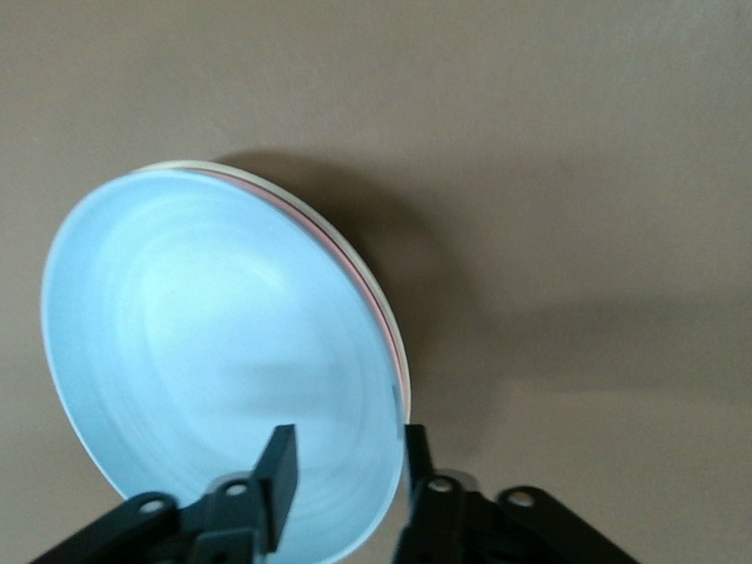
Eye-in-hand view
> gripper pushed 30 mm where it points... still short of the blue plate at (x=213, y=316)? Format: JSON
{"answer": true}
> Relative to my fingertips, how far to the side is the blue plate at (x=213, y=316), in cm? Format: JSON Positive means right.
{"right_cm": -6}
